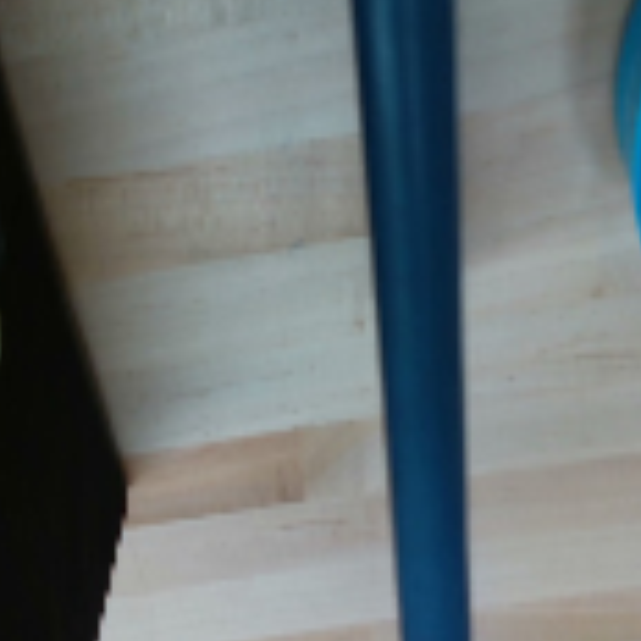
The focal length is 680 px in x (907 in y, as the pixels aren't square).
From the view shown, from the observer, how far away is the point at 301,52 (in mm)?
274

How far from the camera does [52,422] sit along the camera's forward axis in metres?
0.290

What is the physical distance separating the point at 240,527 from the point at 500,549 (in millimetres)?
142

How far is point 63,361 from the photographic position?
1.003 feet

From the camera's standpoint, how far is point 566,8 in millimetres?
267

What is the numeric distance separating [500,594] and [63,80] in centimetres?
30.0

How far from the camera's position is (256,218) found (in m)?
0.301

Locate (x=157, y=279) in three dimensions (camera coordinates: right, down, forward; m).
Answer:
(-0.074, -0.014, 0.312)

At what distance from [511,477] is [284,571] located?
13.0cm

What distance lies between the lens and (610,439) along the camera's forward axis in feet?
1.138

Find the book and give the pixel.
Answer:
[411,317]

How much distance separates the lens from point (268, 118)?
284 mm

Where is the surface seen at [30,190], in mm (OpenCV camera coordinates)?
(-124, -42, 293)

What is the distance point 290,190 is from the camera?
0.973ft

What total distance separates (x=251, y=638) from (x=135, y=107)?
0.791 feet
